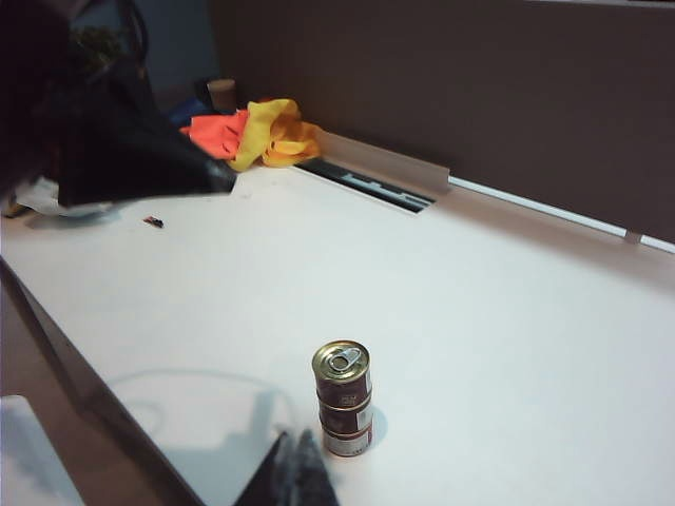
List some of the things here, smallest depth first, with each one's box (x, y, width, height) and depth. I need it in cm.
- brown tin can: [312, 340, 59, 68]; 43.8 cm
- brown tin can: [319, 396, 53, 38]; 45.0 cm
- brown tin can: [323, 423, 49, 33]; 47.1 cm
- red cloth: [180, 110, 69, 50]; 106.5 cm
- yellow cloth: [229, 99, 91, 72]; 110.7 cm
- brown cup: [207, 79, 29, 32]; 128.1 cm

